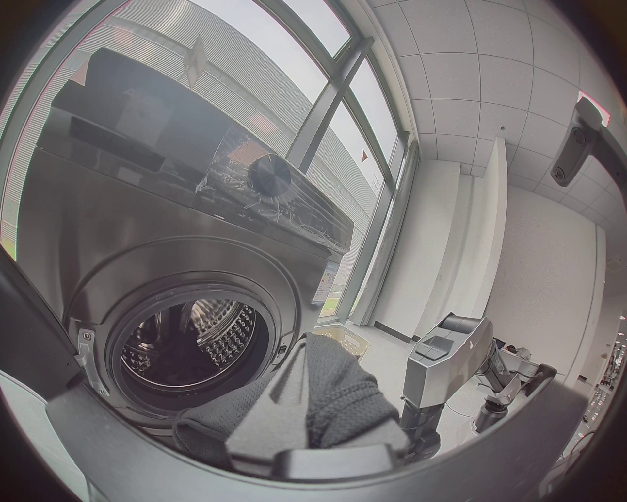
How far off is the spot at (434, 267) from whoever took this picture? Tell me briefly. Estimated at 6.6 feet.
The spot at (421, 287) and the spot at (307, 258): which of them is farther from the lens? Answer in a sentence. The more distant is the spot at (421, 287).
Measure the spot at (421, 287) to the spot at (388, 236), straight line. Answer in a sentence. It's about 2.8 feet.
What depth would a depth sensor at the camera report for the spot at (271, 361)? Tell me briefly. About 1.2 feet from the camera.
